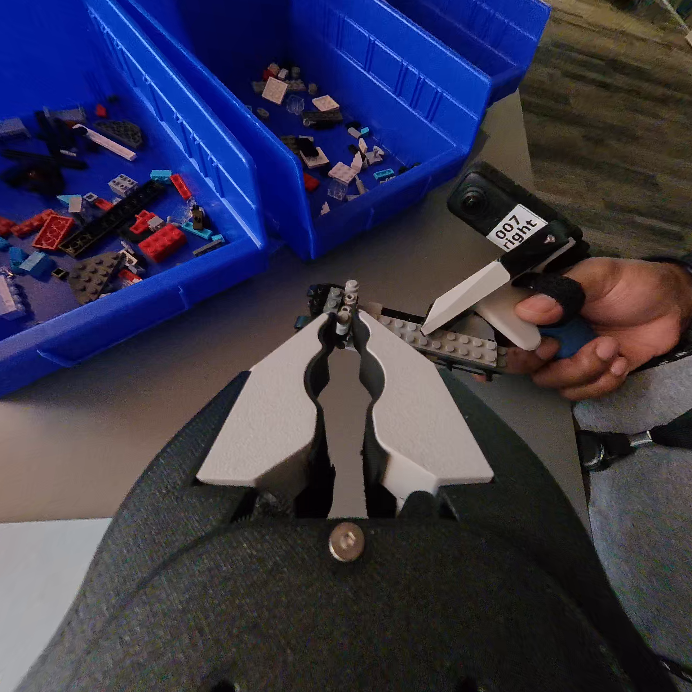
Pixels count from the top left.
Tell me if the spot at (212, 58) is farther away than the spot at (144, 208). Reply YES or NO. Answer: YES.
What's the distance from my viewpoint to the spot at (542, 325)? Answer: 18.2 cm.
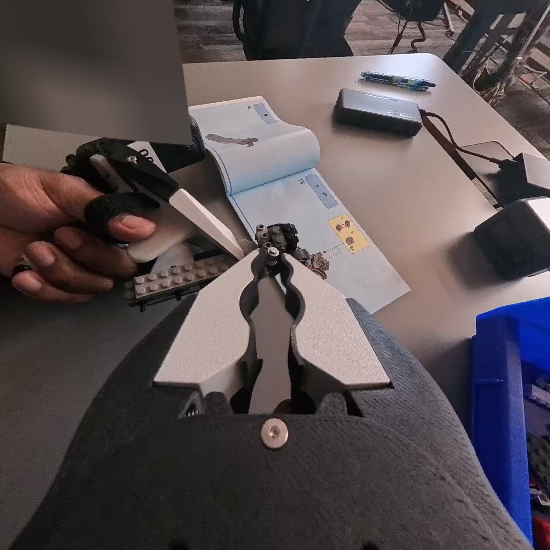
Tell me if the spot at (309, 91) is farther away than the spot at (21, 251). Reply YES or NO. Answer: YES.
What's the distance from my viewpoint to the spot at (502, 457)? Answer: 15.2 cm.
